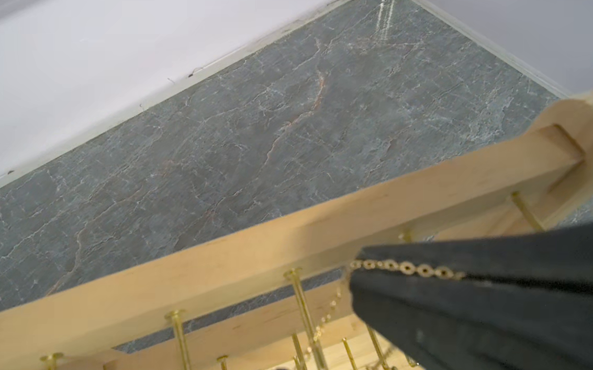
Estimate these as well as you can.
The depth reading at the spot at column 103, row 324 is 9.9cm.
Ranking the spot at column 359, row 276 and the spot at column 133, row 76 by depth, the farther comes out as the spot at column 133, row 76.
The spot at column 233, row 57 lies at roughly 57.3cm from the camera.
